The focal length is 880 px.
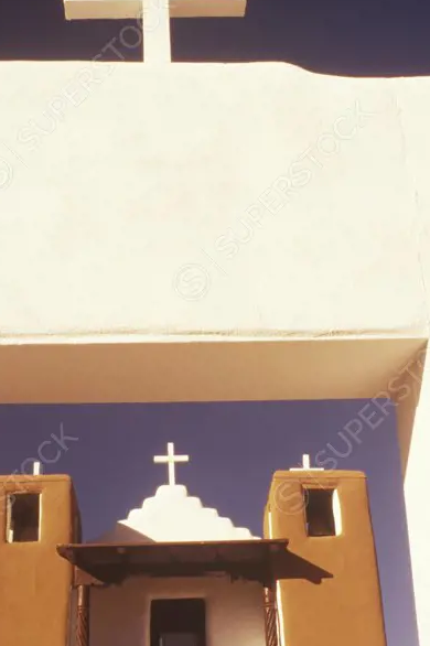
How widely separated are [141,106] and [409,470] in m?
1.94

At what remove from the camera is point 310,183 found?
12.4ft

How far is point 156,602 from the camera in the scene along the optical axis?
15457 millimetres

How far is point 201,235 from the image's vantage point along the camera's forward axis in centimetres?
359

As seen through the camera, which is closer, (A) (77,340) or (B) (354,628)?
(A) (77,340)

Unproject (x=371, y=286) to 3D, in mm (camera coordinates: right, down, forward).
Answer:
(618, -143, 3547)

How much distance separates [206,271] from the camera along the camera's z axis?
3.53m

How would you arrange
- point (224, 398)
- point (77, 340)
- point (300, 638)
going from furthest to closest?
point (300, 638), point (224, 398), point (77, 340)

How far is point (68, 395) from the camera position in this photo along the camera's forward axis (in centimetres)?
384

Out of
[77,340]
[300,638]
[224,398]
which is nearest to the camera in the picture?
[77,340]

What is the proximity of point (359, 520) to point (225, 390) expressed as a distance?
11.9m

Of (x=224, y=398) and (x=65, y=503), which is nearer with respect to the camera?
(x=224, y=398)

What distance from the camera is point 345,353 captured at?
3539mm

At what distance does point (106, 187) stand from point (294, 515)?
12.2 m

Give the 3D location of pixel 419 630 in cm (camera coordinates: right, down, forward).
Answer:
(77, 115, 324)

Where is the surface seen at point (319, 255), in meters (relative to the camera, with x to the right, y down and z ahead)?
(0.42, -0.27, 3.59)

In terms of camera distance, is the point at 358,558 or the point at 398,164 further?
the point at 358,558

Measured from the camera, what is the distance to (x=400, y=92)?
4067 mm

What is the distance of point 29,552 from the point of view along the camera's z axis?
1439 centimetres

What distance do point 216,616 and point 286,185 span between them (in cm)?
1287

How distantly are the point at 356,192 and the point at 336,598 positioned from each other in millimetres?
11740

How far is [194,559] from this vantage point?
1483cm

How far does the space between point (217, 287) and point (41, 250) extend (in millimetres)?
718
